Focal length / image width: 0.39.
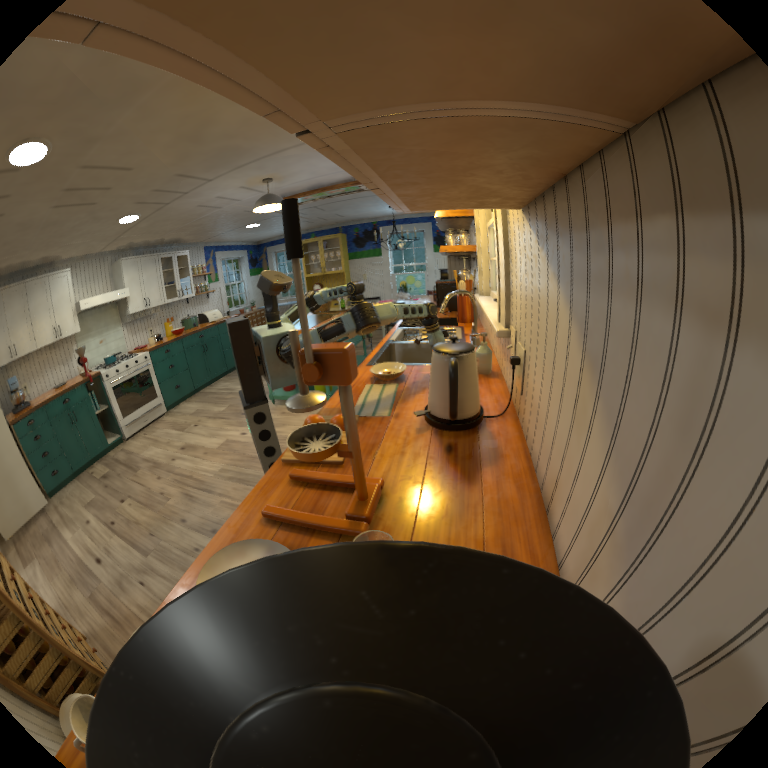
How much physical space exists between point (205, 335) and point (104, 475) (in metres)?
2.593

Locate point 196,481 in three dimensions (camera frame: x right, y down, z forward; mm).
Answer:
(-1528, 795, 2030)

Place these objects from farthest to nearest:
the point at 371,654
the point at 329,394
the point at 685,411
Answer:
the point at 329,394 > the point at 685,411 > the point at 371,654

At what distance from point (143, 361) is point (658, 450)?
166.34 inches

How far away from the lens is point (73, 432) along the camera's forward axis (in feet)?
6.252

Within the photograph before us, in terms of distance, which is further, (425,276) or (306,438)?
(425,276)

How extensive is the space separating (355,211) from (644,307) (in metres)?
5.066

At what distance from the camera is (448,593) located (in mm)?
63

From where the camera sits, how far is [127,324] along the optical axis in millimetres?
3067

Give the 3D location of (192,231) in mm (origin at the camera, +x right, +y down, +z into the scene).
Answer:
(-2756, -2194, 3319)

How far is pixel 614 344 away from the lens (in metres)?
0.273

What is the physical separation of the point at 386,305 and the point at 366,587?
99.6cm

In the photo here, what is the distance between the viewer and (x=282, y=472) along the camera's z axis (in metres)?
0.695

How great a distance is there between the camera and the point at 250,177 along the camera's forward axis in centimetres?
202.3

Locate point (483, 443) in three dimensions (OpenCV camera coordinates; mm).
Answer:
(257, 154, 738)

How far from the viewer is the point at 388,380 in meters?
1.206

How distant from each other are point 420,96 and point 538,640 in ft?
1.014

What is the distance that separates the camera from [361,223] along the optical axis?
17.355 feet

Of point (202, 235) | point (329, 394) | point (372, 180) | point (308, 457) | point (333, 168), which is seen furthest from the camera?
point (202, 235)

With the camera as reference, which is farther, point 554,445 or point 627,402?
point 554,445

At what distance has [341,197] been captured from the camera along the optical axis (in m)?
3.353

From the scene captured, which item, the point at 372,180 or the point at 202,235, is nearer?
the point at 372,180

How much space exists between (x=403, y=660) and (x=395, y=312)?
1.015 m
